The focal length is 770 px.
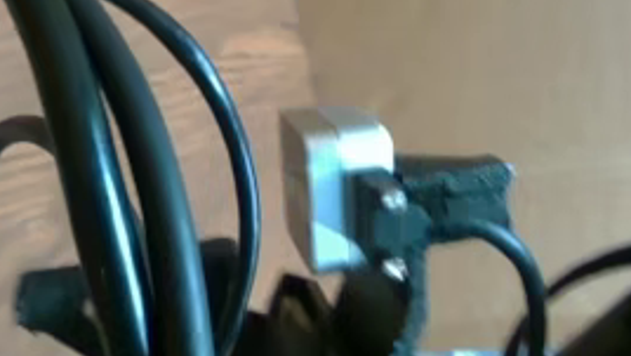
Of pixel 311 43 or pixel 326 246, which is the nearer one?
pixel 326 246

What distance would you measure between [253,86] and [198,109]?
12.8 cm

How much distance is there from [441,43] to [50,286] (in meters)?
0.70

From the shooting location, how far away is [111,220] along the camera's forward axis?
7.1 cm

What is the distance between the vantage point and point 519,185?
2.979 ft

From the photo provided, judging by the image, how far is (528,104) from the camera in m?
0.88

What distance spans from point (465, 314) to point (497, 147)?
21.5 centimetres

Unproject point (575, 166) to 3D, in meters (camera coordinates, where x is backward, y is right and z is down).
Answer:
(-0.885, 0.280, -0.012)

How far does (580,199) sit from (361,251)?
742 millimetres

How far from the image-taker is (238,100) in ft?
2.33

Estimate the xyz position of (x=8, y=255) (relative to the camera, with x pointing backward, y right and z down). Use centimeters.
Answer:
(-38.8, -16.3, 4.1)

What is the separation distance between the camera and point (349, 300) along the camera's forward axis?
226mm

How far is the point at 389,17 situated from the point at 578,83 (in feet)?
0.70

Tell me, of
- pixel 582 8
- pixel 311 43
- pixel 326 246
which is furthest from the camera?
pixel 311 43

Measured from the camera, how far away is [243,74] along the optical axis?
2.399 ft

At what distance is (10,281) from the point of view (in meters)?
0.39

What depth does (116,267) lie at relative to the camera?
0.233 ft

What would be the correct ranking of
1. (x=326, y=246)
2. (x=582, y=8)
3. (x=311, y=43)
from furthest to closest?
1. (x=311, y=43)
2. (x=582, y=8)
3. (x=326, y=246)

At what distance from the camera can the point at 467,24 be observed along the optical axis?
34.31 inches

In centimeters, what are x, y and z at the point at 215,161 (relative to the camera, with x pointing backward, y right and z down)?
(-64.4, -8.6, -1.4)

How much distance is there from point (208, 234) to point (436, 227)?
0.42m

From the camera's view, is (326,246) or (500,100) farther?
(500,100)
